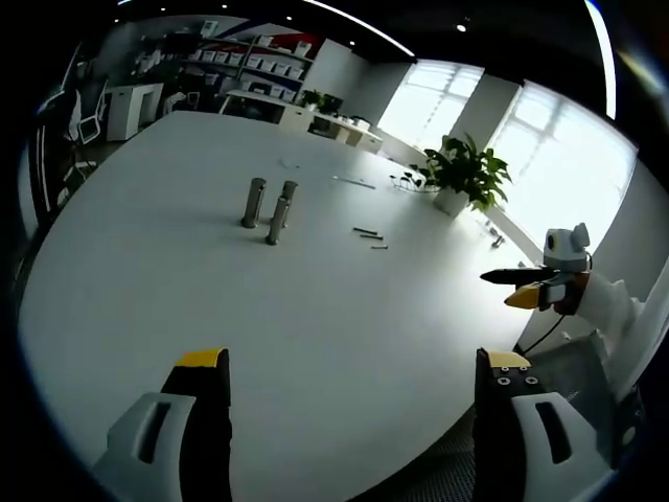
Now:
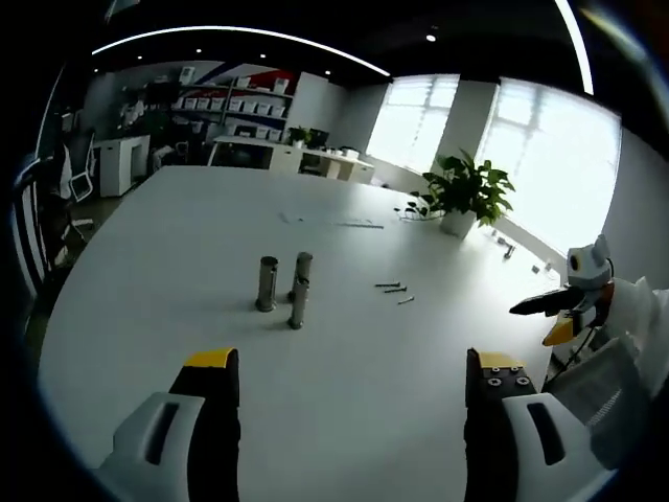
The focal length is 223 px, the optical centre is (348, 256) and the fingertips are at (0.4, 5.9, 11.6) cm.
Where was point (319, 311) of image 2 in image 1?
[296, 235]
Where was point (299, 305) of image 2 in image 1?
[277, 223]
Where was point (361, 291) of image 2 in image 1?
[339, 231]
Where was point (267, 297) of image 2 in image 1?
[251, 216]
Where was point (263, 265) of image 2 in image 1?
[253, 187]
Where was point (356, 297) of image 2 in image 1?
[333, 234]
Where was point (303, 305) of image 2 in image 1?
[280, 224]
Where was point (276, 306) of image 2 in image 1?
[258, 225]
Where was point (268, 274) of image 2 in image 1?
[256, 194]
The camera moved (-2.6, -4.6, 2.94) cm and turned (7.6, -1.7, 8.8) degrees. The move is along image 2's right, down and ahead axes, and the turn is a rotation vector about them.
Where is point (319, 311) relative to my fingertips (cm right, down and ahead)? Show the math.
Same point in image 1: (296, 235)
Lens distortion: small
With the camera's turn undone = (296, 235) rotated by (-7.6, 1.7, -8.8) degrees = (303, 272)
Shift in y = 272 - 311 = -39 px
Pixels from centre = 272 - 256 = 16 px
Depth = (focal length × move down - pixels from centre × move ahead) / shift = (223 × (-4.6) - 16 × 2.94) / (-39) = (-1025.8 - 47.04) / (-39) = -1072.84 / (-39) = 27.5 cm
Right of the camera ≈ -3.8 cm
Down from the camera ≈ 6.9 cm
From the fingertips = (right, down, depth) - fingertips = (-3.8, 6.9, 27.5) - (0.4, 5.9, 11.6) = (-4.2, 1.0, 15.9) cm
Between the fingers? no
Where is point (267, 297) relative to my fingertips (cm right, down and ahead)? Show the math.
Same point in image 1: (251, 216)
Lens distortion: too large to triangulate
Estimated depth ≈ 24.2 cm
Right of the camera ≈ -9.5 cm
Down from the camera ≈ 4.8 cm
From the fingertips = (right, down, depth) - fingertips = (-9.5, 4.8, 24.2) - (0.4, 5.9, 11.6) = (-9.9, -1.1, 12.6) cm
Between the fingers? no
